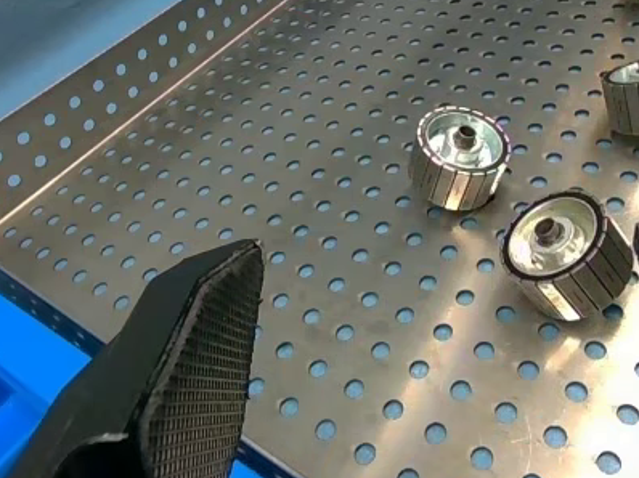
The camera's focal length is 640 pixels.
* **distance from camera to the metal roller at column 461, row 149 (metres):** 0.27
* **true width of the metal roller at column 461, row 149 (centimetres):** 4
